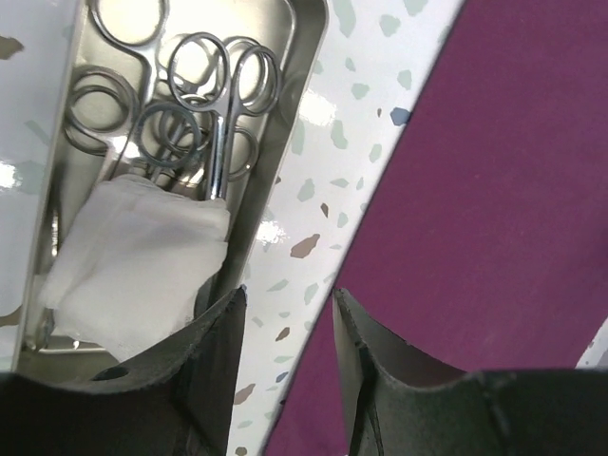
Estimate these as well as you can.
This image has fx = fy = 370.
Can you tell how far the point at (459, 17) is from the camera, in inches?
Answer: 8.8 inches or so.
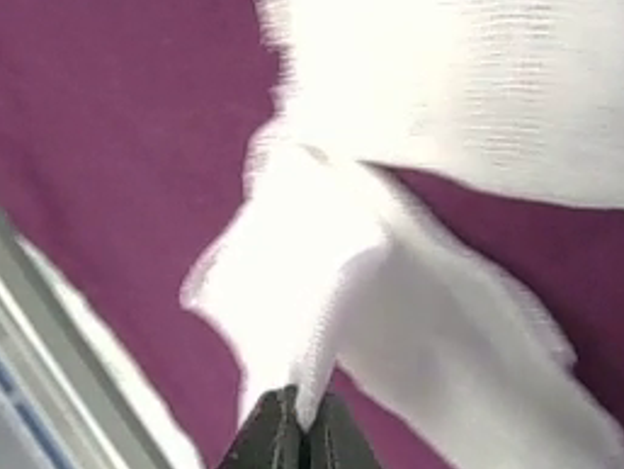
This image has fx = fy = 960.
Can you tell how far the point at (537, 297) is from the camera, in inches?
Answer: 5.3 inches or so.
